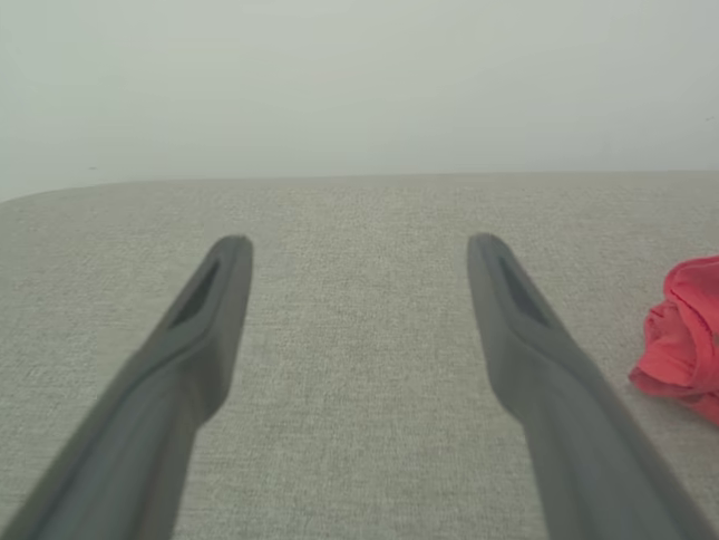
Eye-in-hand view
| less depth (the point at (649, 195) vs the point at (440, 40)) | the point at (649, 195) |
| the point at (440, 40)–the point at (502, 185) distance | 0.23 m |
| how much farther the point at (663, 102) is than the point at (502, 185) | 0.16 m |
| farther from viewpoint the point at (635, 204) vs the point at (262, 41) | the point at (262, 41) |
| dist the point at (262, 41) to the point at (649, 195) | 0.43 m |
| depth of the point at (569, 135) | 0.63 m |
